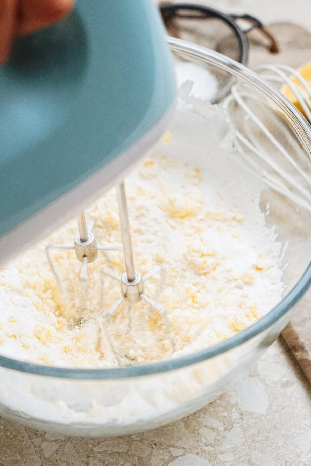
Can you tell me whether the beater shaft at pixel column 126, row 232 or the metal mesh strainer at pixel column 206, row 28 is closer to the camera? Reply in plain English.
Comparing the beater shaft at pixel column 126, row 232 with the metal mesh strainer at pixel column 206, row 28, the nearer to the camera is the beater shaft.
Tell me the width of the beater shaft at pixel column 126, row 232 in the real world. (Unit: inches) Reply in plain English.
To fit around the beater shaft at pixel column 126, row 232, the fingers should spread 0.2 inches.
